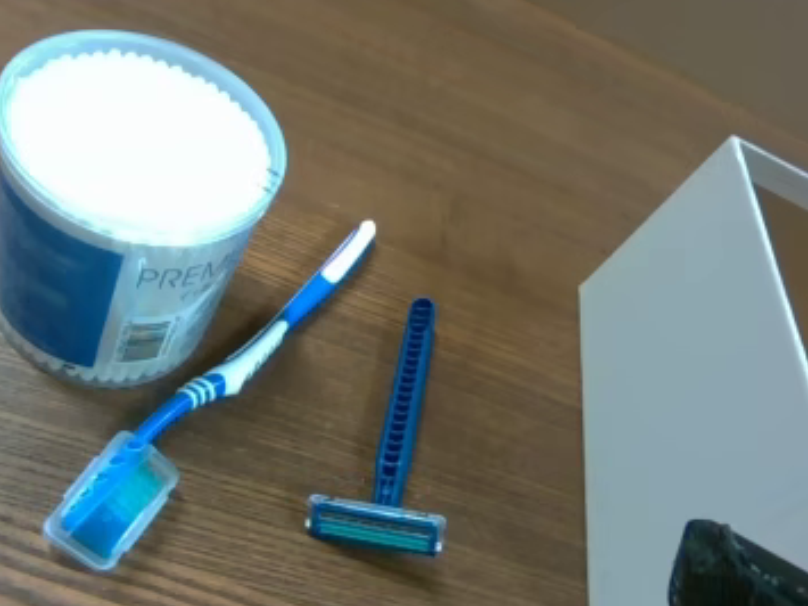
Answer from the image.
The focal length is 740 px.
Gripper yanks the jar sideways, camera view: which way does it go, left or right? right
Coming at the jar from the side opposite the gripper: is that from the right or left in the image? left
